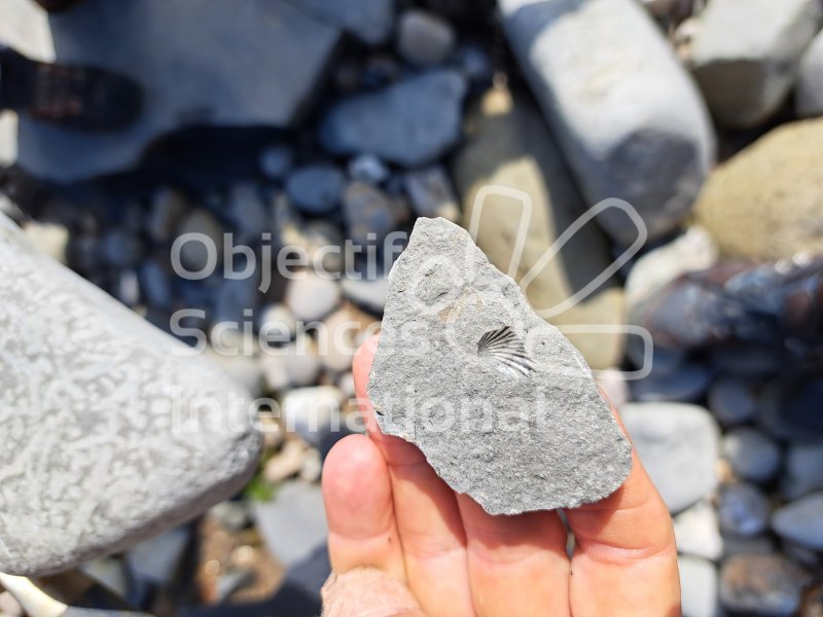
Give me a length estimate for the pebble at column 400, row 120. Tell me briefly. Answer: About 13.0 cm.
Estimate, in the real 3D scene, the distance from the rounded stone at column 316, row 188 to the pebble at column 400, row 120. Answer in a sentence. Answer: I'd say 9.8 cm.
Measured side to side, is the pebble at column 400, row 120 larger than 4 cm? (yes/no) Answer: yes
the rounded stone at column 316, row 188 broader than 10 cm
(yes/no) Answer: no
